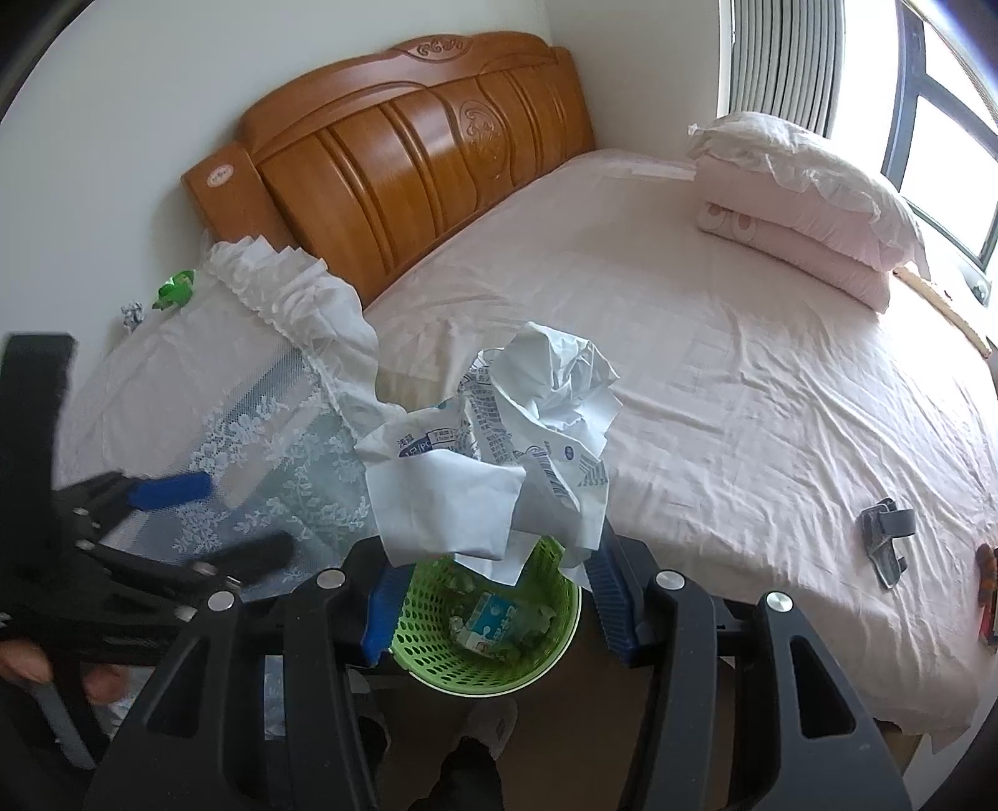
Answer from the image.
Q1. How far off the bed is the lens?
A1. 51.7 centimeters.

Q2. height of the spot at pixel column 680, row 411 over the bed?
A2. 0.0 centimeters.

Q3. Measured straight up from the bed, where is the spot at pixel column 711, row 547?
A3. 1.7 centimeters.

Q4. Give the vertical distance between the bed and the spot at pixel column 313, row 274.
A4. 32.5 centimeters.

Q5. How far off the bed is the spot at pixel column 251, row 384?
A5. 30.5 centimeters.

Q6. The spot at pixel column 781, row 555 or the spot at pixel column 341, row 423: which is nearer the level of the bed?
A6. The spot at pixel column 781, row 555.

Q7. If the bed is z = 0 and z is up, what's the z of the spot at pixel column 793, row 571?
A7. 2.3 centimeters.

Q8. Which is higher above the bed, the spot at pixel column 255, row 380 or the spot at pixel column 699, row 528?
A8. The spot at pixel column 255, row 380.

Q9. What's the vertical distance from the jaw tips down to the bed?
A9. 39.1 centimeters.

